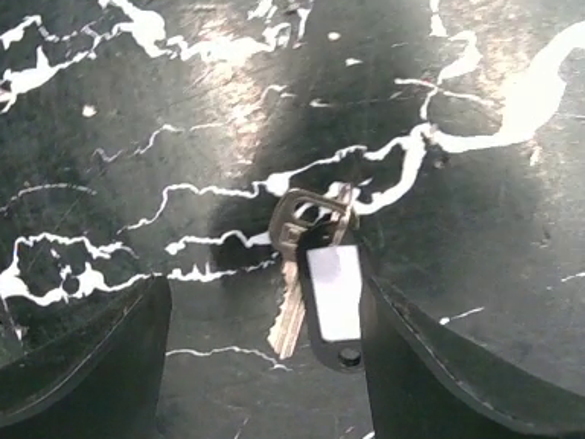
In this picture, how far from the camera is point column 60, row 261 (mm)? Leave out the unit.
189
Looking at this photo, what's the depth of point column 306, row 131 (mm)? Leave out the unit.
166
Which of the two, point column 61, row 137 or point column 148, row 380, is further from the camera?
point column 61, row 137
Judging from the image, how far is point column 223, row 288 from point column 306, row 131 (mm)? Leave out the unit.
55
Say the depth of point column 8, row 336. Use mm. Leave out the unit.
203
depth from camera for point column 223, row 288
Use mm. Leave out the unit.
183
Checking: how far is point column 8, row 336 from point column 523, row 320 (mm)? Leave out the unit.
167
